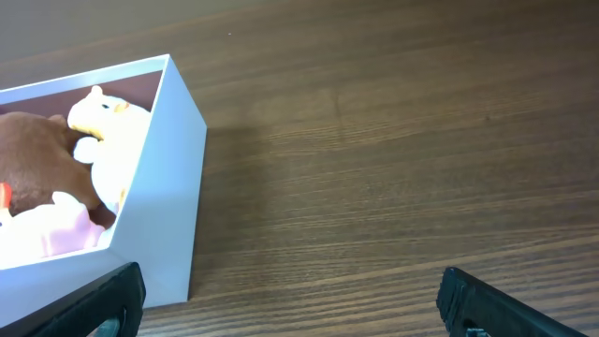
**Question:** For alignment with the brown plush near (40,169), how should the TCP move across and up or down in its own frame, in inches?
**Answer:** left 8.1 / down 1.2

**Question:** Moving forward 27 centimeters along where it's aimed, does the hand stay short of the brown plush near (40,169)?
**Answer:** Nope

